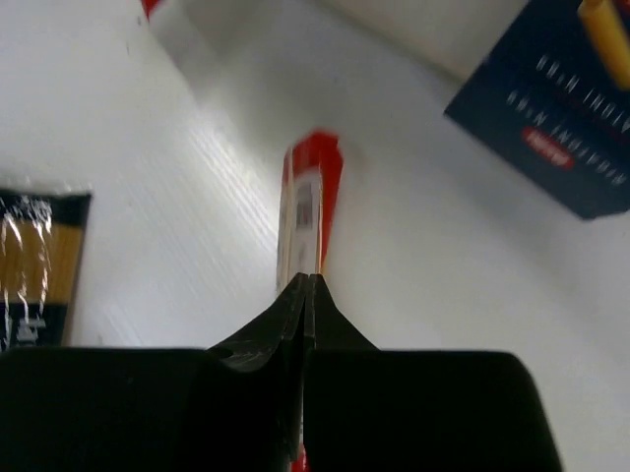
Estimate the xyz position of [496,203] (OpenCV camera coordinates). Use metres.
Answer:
(0.162, -0.028, 0.361)

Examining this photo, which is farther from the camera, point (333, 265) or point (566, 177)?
point (333, 265)

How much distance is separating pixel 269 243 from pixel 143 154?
0.14m

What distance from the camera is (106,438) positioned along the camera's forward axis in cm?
2.9

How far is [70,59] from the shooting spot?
35.2cm

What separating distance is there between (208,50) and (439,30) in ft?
0.69

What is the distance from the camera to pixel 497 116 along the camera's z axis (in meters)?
0.26

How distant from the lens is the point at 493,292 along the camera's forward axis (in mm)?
351

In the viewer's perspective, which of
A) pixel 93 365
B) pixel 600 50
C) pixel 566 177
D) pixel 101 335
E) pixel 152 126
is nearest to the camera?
pixel 93 365

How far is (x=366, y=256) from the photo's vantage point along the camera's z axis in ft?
1.14

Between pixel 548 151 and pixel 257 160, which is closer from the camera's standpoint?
pixel 548 151

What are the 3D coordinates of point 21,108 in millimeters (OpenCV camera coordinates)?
(-273, -112, 344)

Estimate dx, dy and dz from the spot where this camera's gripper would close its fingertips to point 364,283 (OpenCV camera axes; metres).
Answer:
(0.042, 0.026, 0.196)

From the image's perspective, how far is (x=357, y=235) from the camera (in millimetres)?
350

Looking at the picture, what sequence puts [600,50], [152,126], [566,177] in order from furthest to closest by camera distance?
[152,126], [566,177], [600,50]

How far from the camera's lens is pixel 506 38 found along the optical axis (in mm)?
229

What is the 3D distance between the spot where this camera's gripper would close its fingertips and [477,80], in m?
0.18

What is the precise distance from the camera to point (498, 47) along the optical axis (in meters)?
0.23

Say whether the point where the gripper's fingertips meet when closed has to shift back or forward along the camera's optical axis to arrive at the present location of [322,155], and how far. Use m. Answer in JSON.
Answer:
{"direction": "forward", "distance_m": 0.146}

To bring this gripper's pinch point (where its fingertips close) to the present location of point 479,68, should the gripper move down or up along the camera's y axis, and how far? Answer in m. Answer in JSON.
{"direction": "up", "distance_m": 0.120}

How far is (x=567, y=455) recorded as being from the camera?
337 mm

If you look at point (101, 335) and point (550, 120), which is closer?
point (550, 120)

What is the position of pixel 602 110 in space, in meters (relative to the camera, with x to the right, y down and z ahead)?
(0.166, -0.073, 0.227)

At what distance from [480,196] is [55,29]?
1.395 ft

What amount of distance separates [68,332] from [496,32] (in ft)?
1.43

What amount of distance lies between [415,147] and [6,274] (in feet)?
1.20

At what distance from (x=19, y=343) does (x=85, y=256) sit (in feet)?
0.27
